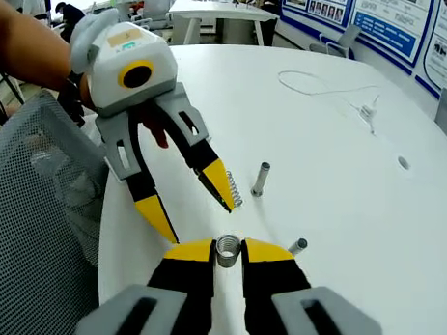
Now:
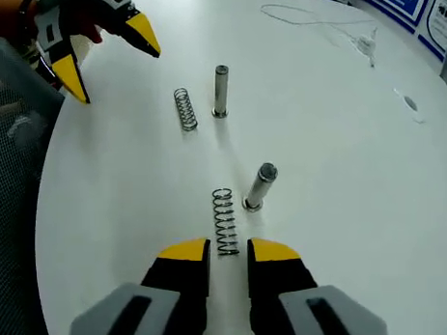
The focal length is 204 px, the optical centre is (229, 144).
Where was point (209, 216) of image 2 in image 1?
hidden
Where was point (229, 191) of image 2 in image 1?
hidden
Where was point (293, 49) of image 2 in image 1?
[308, 126]
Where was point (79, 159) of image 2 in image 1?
[141, 225]
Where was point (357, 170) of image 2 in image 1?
[356, 231]
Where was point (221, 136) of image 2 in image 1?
[260, 213]
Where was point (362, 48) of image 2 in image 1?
[364, 116]
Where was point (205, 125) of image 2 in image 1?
[248, 203]
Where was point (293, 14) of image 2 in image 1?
[305, 83]
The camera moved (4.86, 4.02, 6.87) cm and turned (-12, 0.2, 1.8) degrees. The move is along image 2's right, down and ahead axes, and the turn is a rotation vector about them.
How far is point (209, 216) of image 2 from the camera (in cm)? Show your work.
Match in image 1: hidden, so can't triangulate
Depth ~ 15.4 cm
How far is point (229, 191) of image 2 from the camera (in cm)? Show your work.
Match in image 1: hidden, so can't triangulate
Depth ~ 16.7 cm
